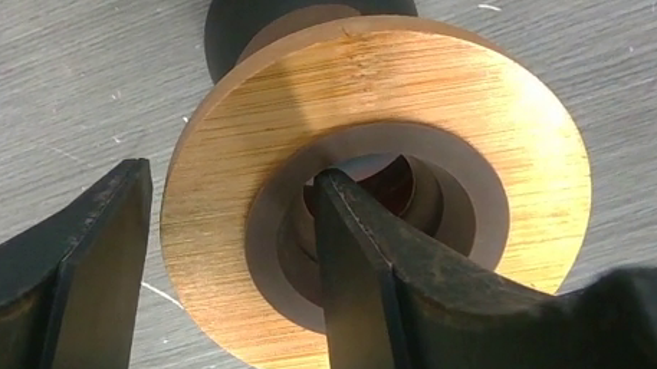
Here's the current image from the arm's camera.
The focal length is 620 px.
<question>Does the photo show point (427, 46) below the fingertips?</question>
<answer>No</answer>
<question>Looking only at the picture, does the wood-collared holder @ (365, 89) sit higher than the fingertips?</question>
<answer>Yes</answer>
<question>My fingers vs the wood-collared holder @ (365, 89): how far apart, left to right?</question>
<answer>Right by 2.9 cm</answer>
